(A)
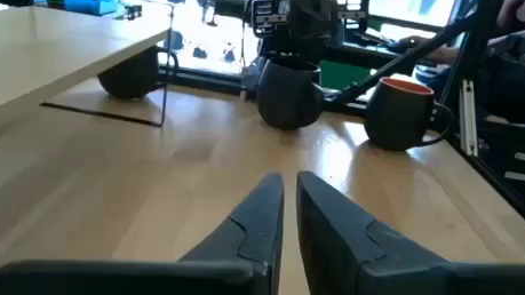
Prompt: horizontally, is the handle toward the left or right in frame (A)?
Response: Right

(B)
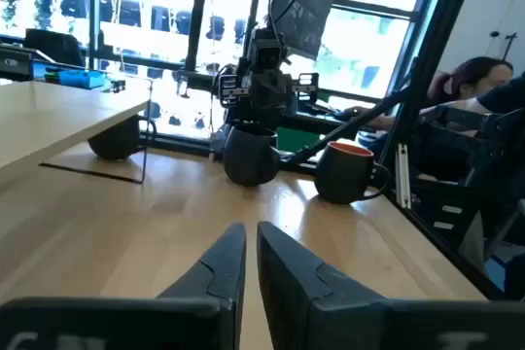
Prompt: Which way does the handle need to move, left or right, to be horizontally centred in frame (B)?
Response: Left

